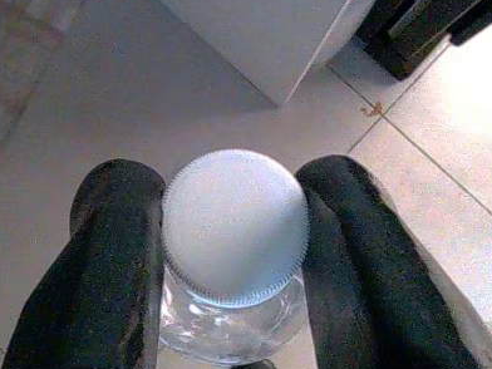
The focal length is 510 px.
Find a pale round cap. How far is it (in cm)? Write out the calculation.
Position in the image: (234, 206)
Endpoints: (235, 149), (235, 306)
Size in pixels = 306 - 149 = 157 px
Actual size ≈ 2.8 cm
Distance = focal length * actual size / size in pixels = 510 * 2.8 / 157 = 9.1 cm
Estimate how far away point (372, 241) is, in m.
0.070
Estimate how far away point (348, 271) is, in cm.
7.0
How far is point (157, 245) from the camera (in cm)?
7.8
